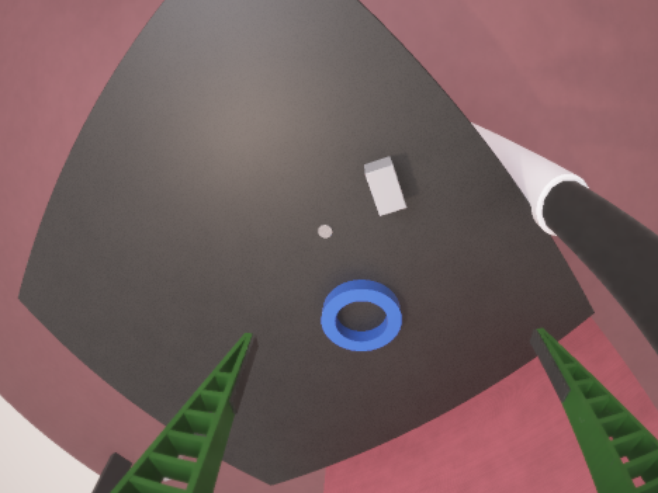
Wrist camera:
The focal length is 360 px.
- Which object lies further away from the lens, the spot at pixel (655,198) or the coin seen at (325,231)?
A) the spot at pixel (655,198)
B) the coin seen at (325,231)
- A)
- Depth reading at the spot at pixel (499,275)?
A) 25 cm
B) 94 cm
C) 48 cm
- C)
- From where this photo was taken, how far away is the block seen at (384,186)?
A) 79 cm
B) 39 cm
- B)
- So how far away from us is the spot at pixel (359,434) in this picture?
A) 191 cm
B) 321 cm
C) 68 cm
D) 114 cm
- C)
- From the viewpoint of this shot, is the spot at pixel (259,104) under 90 cm away?
A) Yes
B) No
- A)
